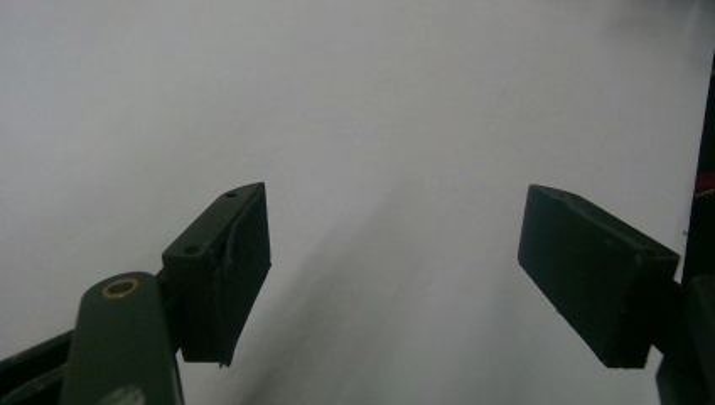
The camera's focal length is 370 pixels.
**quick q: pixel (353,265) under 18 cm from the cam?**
yes

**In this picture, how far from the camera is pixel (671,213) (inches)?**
6.8 in

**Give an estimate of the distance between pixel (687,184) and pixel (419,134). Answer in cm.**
13.8 cm

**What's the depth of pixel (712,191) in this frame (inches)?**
7.1 in

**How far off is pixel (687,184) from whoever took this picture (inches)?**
7.1 in

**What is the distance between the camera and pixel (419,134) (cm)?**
17.5 cm

